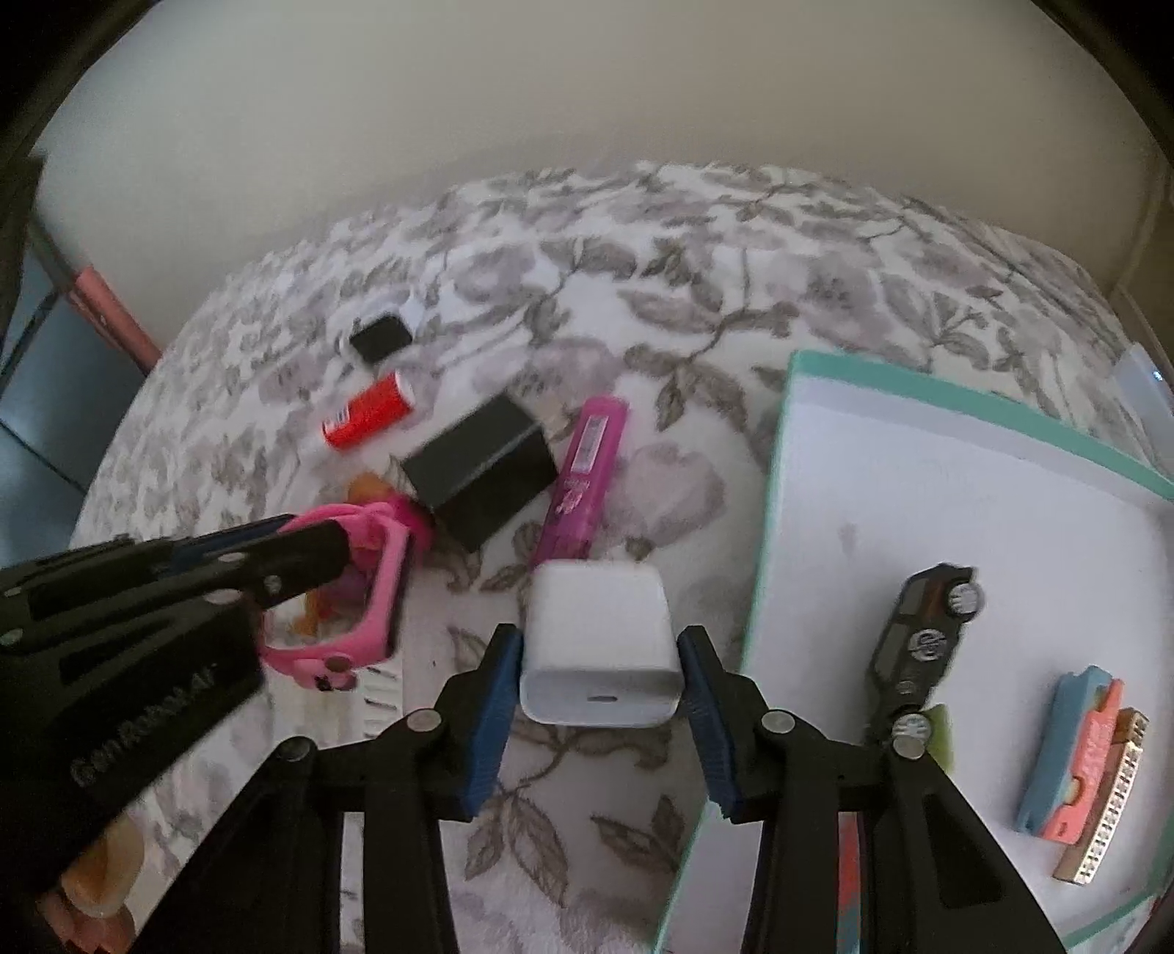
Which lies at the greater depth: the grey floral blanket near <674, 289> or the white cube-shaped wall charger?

The grey floral blanket.

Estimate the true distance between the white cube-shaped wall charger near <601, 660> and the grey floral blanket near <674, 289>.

207 mm.

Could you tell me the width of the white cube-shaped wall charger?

39 mm.

